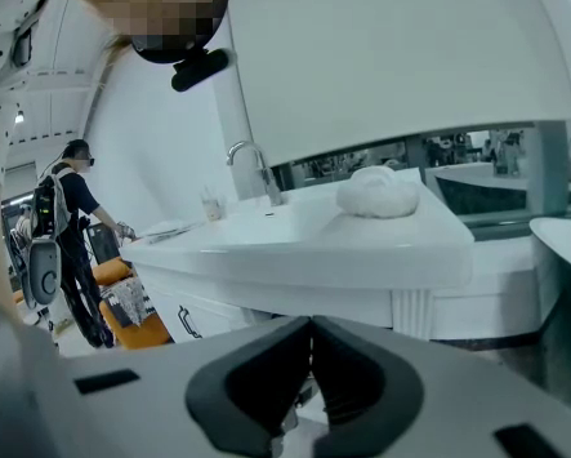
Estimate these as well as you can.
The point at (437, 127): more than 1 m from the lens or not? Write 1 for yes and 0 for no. 0
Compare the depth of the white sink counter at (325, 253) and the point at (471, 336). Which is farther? It would be the point at (471, 336).
